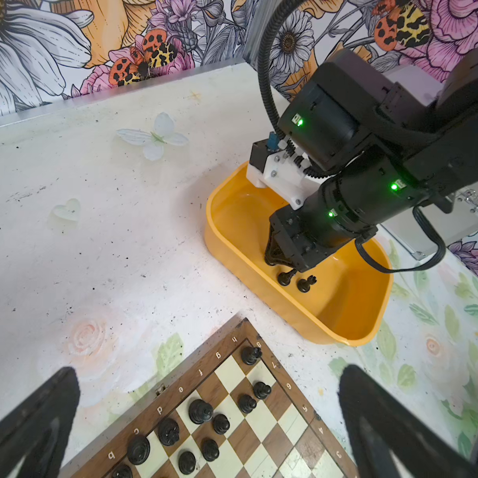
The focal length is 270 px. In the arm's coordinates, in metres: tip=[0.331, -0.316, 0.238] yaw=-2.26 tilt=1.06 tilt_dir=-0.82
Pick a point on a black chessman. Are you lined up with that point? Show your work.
Black chessman: pixel (200, 409)
Going straight down, the gripper lands at: (161, 408)
Error right in the image ≈ 0.037 m
Error up in the image ≈ -0.001 m
Image right, in the arm's axes = (cos(yaw), sin(yaw)) = (cos(-2.26), sin(-2.26)) = (-0.636, -0.772)
Image up, in the arm's axes = (-sin(yaw), cos(yaw)) = (0.772, -0.636)
Move = error right × image right + error up × image up = 0.037 × (-0.636, -0.772) + (-0.001) × (0.772, -0.636) = (-0.024, -0.028) m
Target = tip + move = (0.331, -0.316) + (-0.024, -0.028) = (0.307, -0.344) m
Length of the move = √((-0.024)² + (-0.028)²) = 0.037 m
Lined up (within 0.02 m)? 0.037 ≥ 0.02, so no
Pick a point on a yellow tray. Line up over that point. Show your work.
Yellow tray: pixel (333, 314)
Going straight down, the gripper lands at: (161, 408)
Error right in the image ≈ 0.227 m
Error up in the image ≈ 0.102 m
Image right, in the arm's axes = (cos(yaw), sin(yaw)) = (cos(-2.26), sin(-2.26)) = (-0.636, -0.772)
Image up, in the arm's axes = (-sin(yaw), cos(yaw)) = (0.772, -0.636)
Move = error right × image right + error up × image up = 0.227 × (-0.636, -0.772) + 0.102 × (0.772, -0.636) = (-0.066, -0.240) m
Target = tip + move = (0.331, -0.316) + (-0.066, -0.240) = (0.265, -0.556) m
Length of the move = √((-0.066)² + (-0.240)²) = 0.249 m
Lined up to begin with (within 0.02 m)? 0.249 ≥ 0.02, so no
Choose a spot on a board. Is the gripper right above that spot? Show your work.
Board: pixel (280, 442)
Going straight down, the gripper lands at: (161, 408)
Error right in the image ≈ 0.122 m
Error up in the image ≈ -0.027 m
Image right, in the arm's axes = (cos(yaw), sin(yaw)) = (cos(-2.26), sin(-2.26)) = (-0.636, -0.772)
Image up, in the arm's axes = (-sin(yaw), cos(yaw)) = (0.772, -0.636)
Move = error right × image right + error up × image up = 0.122 × (-0.636, -0.772) + (-0.027) × (0.772, -0.636) = (-0.098, -0.077) m
Target = tip + move = (0.331, -0.316) + (-0.098, -0.077) = (0.233, -0.393) m
Length of the move = √((-0.098)² + (-0.077)²) = 0.125 m
Lined up (within 0.02 m)? 0.125 ≥ 0.02, so no
